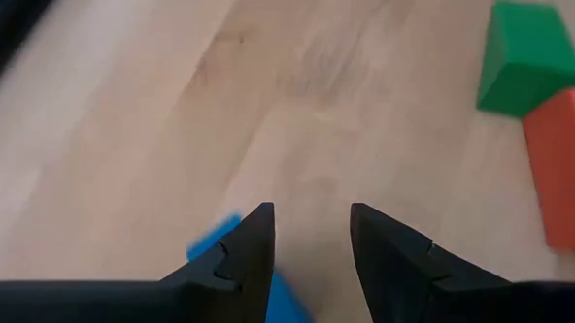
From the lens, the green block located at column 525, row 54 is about 132 mm away.
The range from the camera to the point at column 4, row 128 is 169 mm.
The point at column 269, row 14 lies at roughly 176 mm from the camera.
